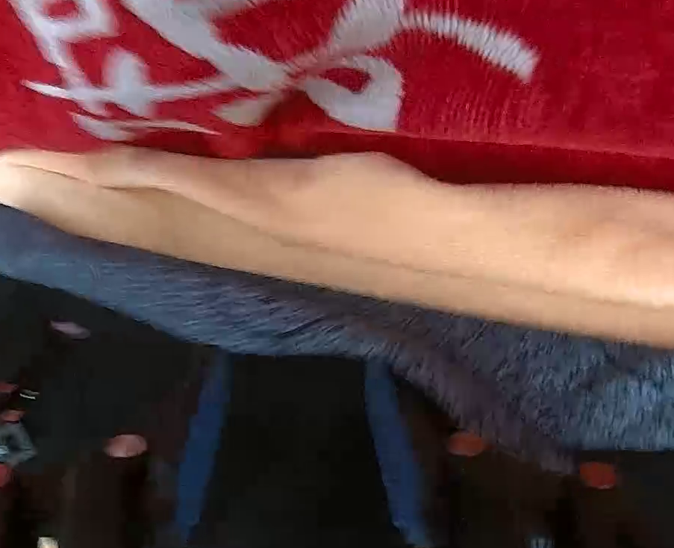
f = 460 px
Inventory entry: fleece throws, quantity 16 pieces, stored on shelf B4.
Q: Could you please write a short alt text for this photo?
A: A blurry close-up of soft fabrics in red, peach and grey-blue above a dark patterned surface.
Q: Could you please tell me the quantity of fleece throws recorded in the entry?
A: 16 pieces
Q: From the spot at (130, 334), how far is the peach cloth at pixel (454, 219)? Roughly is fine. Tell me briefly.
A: About 135 mm, straight-line.
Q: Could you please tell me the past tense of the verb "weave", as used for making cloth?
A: wove
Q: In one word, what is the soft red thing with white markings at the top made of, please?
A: fabric
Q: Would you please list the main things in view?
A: red fabric, peach band, grey-blue plush, dark patterned surface
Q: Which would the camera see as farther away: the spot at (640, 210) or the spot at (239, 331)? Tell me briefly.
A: Probably the spot at (239, 331).
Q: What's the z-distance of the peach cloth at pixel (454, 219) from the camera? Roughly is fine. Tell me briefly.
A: Roughly 128 mm from the viewpoint.
